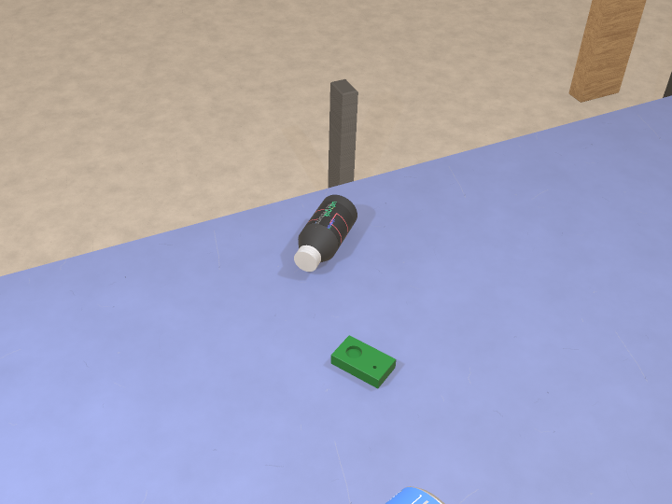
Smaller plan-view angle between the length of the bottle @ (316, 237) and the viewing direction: 21 deg
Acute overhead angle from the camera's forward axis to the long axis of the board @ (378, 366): 57 deg
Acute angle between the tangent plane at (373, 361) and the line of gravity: 89 deg
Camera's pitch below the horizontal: 41 deg
